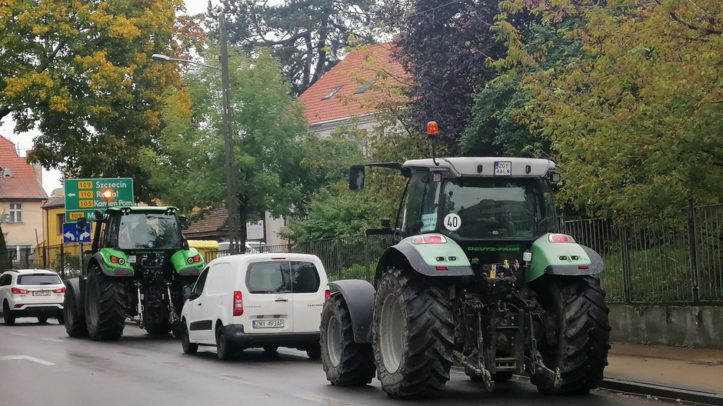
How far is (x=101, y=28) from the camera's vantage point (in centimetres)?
3991

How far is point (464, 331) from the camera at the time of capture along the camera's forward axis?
11.5m

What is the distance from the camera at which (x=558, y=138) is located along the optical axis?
18.6m

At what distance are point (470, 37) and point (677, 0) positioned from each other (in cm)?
1591

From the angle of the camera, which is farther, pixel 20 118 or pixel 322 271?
pixel 20 118

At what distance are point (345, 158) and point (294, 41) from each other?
2560 centimetres

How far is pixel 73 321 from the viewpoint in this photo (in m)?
24.1

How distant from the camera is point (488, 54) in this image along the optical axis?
29969 mm

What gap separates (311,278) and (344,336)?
490 centimetres

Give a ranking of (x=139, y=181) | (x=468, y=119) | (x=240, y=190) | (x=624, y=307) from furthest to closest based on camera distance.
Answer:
(x=139, y=181) → (x=240, y=190) → (x=468, y=119) → (x=624, y=307)

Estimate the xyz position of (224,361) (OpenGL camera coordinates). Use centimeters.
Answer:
(-221, -256, -1741)

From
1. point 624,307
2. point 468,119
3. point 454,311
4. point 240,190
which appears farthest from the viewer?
point 240,190

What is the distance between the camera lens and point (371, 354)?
519 inches

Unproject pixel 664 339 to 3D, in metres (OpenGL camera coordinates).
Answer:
(4.59, -2.07, -16.39)

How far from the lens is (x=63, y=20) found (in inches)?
1533

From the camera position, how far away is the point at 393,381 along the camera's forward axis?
38.2 ft

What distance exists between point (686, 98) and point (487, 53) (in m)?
15.0

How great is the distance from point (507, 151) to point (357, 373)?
15.4 metres

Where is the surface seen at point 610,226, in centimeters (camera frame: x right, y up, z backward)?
(411, -39, -1784)

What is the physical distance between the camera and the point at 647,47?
1623 centimetres

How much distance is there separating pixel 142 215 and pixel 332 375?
11.1 meters

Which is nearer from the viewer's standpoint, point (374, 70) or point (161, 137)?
point (374, 70)

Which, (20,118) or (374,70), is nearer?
(374,70)
